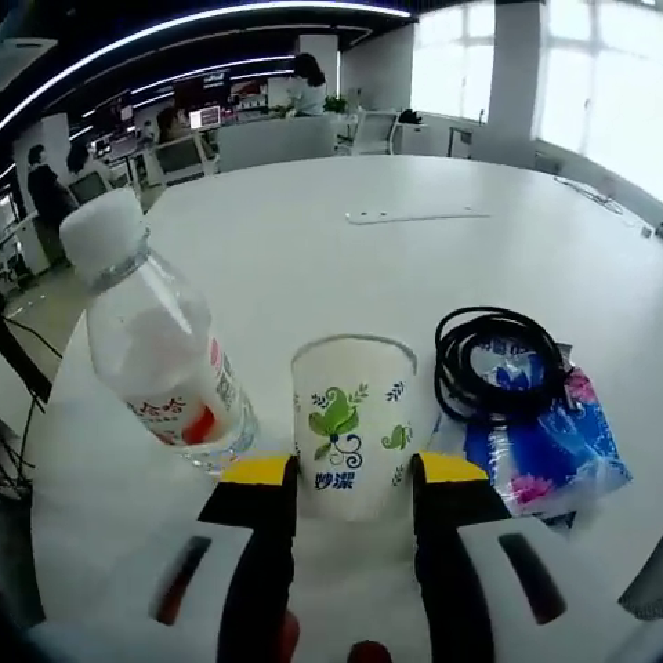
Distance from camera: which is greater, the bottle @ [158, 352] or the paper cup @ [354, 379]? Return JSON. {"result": "paper cup"}
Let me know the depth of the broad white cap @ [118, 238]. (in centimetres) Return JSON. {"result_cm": 6.5}
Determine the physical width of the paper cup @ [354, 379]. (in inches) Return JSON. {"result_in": 1.9}
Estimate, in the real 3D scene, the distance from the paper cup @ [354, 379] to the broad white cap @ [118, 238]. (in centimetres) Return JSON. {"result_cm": 10.1}
